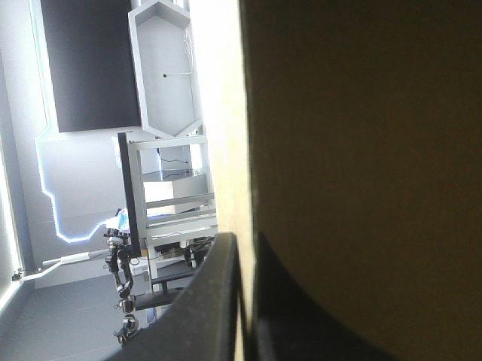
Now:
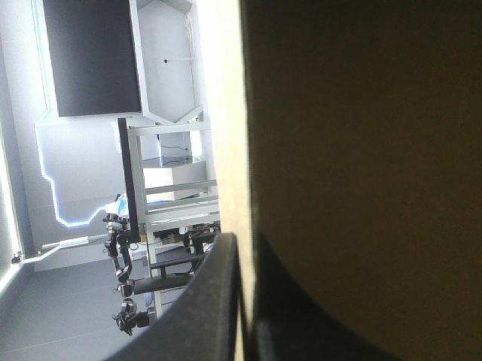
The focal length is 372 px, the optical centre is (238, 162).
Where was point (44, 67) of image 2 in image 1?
[45, 83]
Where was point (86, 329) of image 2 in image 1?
[88, 346]
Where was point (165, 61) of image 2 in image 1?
[164, 76]
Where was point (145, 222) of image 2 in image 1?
[146, 236]
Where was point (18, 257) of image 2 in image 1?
[18, 274]
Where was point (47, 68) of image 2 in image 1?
[48, 85]
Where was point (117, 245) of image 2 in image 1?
[118, 260]
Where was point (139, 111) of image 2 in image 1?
[139, 126]
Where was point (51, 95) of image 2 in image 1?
[51, 111]
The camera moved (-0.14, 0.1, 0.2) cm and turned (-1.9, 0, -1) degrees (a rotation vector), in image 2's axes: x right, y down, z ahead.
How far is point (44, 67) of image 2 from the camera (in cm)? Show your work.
Match in image 1: (45, 83)
Lens distortion: small
Without the rotation = (45, 83) rotated by (1.9, 0, 1) degrees = (45, 67)
Parallax in x = 45 − 44 = 1 px, too small to triangulate
Estimated depth ≈ 342.4 cm
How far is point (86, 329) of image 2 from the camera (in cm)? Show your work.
Match in image 1: (88, 346)
Lens distortion: small
Without the rotation = (88, 346) rotated by (1.9, 0, 1) degrees = (87, 328)
Parallax in x = 87 − 86 = 1 px, too small to triangulate
Estimated depth ≈ 312.6 cm
